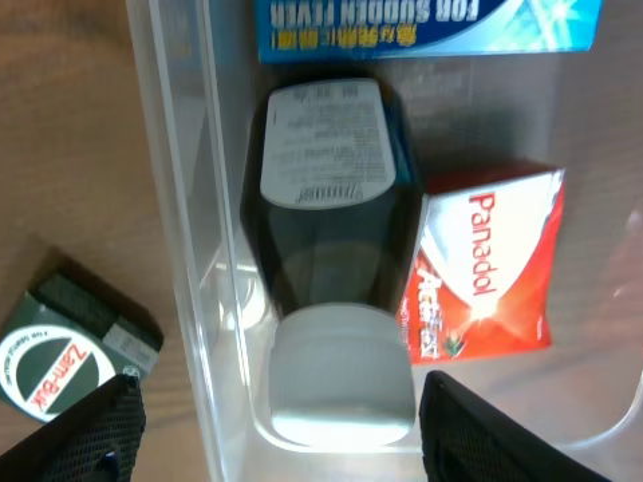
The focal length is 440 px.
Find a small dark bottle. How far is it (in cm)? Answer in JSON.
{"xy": [330, 193], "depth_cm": 11.0}
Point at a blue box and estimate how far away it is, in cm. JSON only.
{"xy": [310, 28], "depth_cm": 13.0}
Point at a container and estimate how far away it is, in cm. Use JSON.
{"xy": [590, 113], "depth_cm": 16.5}
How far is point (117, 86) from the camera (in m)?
0.171
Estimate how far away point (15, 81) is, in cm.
17.3
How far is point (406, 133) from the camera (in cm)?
13.4
